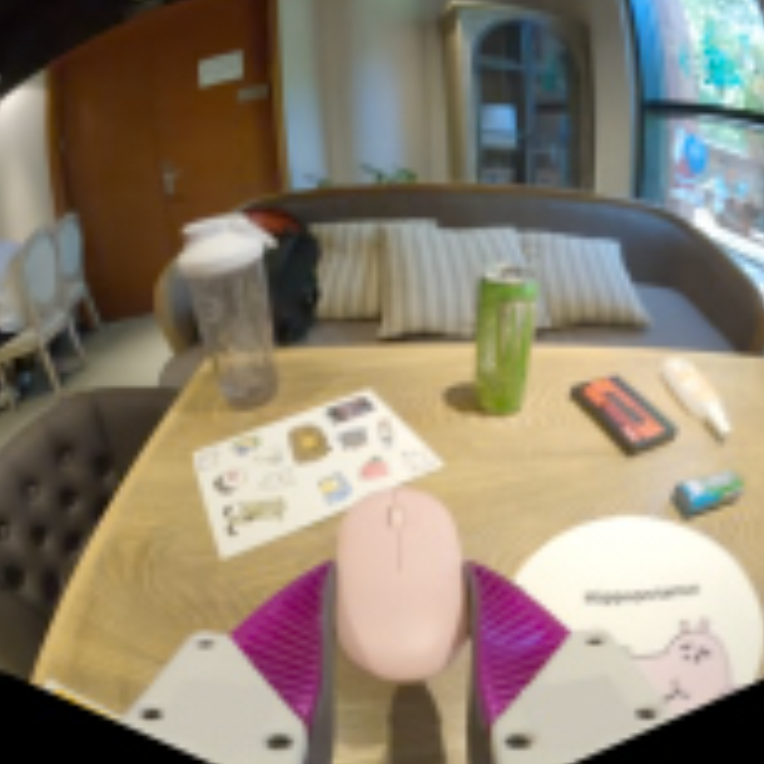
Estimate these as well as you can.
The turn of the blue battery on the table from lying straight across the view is 0°.
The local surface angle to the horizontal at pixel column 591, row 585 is 1°.
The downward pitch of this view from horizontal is 33°.
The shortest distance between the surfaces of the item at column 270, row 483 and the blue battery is 23 cm.
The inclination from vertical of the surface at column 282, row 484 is 90°.
